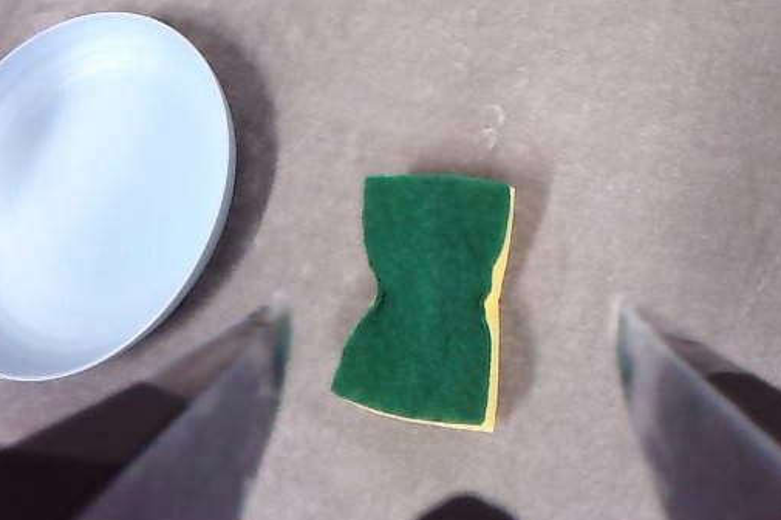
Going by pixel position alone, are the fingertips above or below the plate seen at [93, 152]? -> The fingertips appear below the plate seen at [93, 152] in the 2D image.
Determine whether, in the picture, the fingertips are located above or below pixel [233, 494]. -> The fingertips appear above pixel [233, 494] in the picture.
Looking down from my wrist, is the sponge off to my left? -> yes
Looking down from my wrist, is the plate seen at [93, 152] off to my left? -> yes
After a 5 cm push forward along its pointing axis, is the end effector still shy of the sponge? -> yes
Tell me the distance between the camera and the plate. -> It's 38.8 cm away.
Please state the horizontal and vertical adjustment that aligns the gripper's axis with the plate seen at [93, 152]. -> It's 19.9 cm left and 5.3 cm down.
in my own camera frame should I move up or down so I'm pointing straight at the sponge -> Looks like down.
